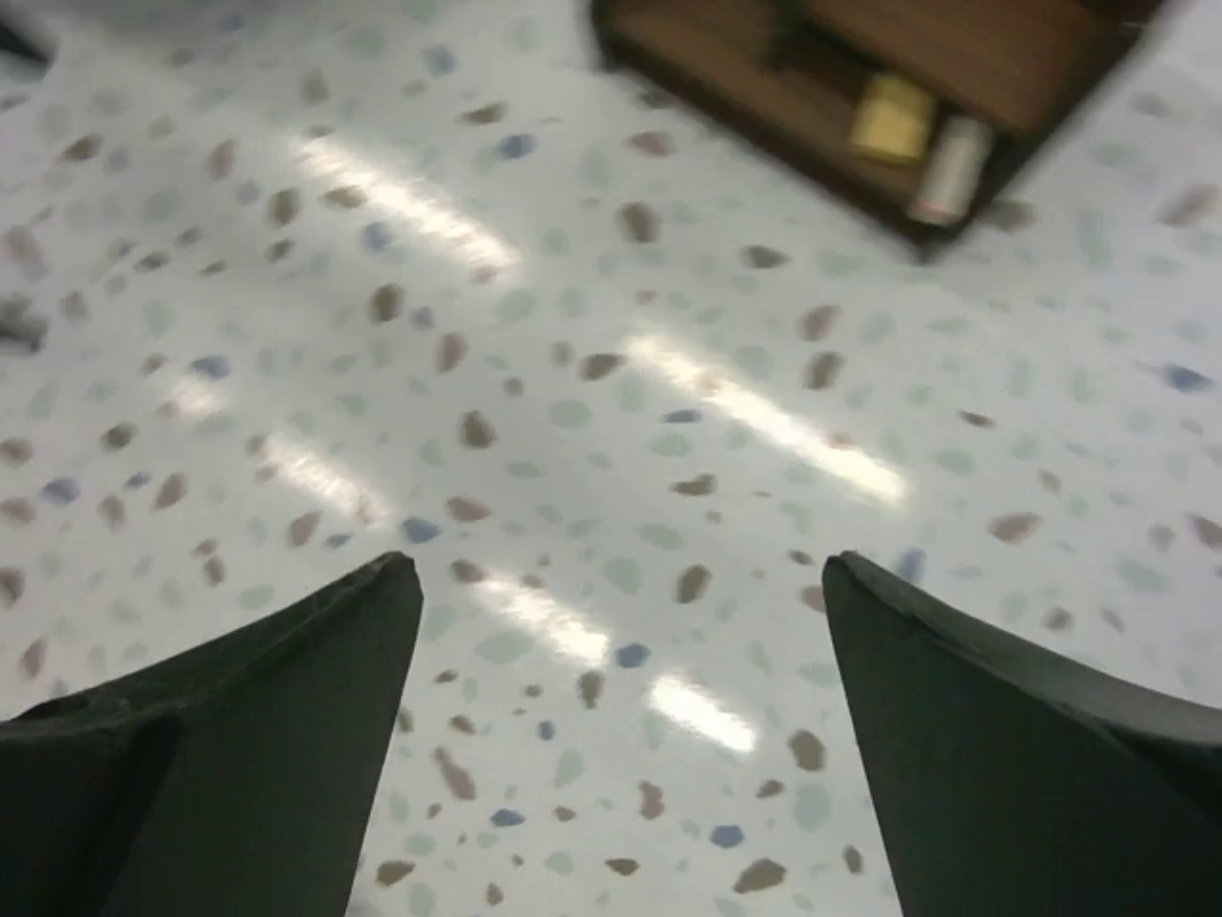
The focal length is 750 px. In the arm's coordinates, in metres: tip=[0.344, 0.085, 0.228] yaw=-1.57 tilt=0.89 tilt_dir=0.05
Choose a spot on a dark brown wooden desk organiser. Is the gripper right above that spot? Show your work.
Dark brown wooden desk organiser: pixel (778, 67)
Spot straight below the gripper: (651, 513)
Error right in the image ≈ 0.054 m
Error up in the image ≈ 0.185 m
Image right, in the arm's axes = (cos(yaw), sin(yaw)) = (cos(-1.57), sin(-1.57)) = (0.001, -1.000)
Image up, in the arm's axes = (-sin(yaw), cos(yaw)) = (1.000, 0.001)
Move = error right · image right + error up · image up = 0.054 · (0.001, -1.000) + 0.185 · (1.000, 0.001) = (0.185, -0.054) m
Target = tip + move = (0.344, 0.085) + (0.185, -0.054) = (0.529, 0.031) m
Distance to move = √(0.185² + (-0.054)²) = 0.193 m
Lined up (within 0.02 m)? 0.193 ≥ 0.02, so no
